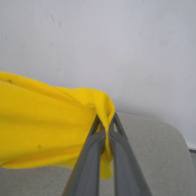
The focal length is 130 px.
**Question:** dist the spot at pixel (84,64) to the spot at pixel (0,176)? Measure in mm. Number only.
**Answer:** 341

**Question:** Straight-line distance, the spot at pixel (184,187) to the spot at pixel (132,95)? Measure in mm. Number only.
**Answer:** 302

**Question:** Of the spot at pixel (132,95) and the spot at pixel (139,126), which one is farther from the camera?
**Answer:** spot at pixel (132,95)

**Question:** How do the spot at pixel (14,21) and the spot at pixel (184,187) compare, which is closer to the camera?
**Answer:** spot at pixel (184,187)

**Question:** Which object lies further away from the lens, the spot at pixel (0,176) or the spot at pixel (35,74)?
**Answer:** spot at pixel (35,74)

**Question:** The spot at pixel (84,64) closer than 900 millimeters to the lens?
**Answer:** Yep

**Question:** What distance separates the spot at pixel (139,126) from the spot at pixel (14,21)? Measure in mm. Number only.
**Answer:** 455

